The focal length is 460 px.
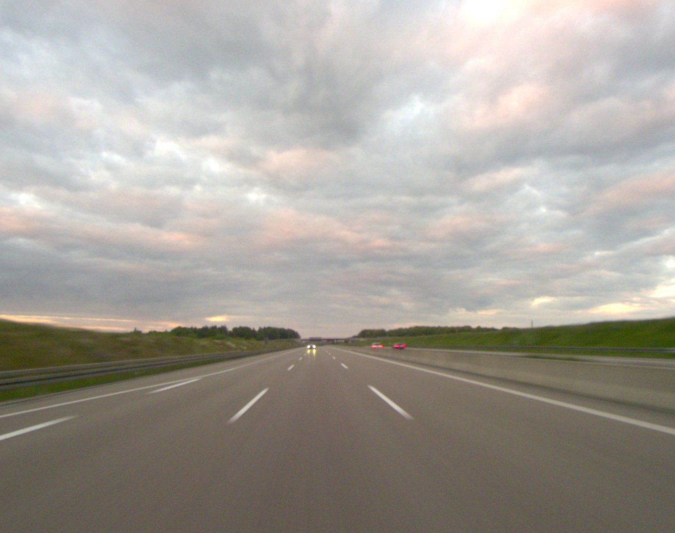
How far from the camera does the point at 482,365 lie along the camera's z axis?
1885cm

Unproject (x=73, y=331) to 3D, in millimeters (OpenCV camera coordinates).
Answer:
(-17068, 4178, 28496)

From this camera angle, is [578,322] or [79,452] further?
[578,322]

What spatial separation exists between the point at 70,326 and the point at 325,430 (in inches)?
1090

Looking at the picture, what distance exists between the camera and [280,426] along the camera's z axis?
8665 mm

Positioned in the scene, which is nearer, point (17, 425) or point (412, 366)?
point (17, 425)

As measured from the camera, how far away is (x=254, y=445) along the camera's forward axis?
7075mm

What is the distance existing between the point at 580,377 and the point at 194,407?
33.0 ft

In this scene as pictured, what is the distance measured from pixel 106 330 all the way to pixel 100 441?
96.3ft

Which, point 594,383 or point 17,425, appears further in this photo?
point 594,383

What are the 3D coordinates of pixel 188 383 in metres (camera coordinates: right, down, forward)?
(-6.55, 5.10, 19.15)

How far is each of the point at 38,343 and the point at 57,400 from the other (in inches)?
434

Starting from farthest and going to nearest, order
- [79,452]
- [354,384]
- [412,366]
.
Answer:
1. [412,366]
2. [354,384]
3. [79,452]

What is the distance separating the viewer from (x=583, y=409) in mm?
10226

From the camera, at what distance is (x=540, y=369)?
549 inches

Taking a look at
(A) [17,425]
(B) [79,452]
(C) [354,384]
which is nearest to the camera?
(B) [79,452]

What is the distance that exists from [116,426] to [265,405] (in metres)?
3.91

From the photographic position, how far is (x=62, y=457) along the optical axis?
6.45 meters

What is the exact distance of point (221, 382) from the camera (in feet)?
63.6

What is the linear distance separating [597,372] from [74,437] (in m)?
11.6

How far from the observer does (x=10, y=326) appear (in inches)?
894

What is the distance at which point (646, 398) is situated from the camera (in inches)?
369

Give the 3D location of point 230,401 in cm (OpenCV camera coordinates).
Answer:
(-316, 394, 1289)
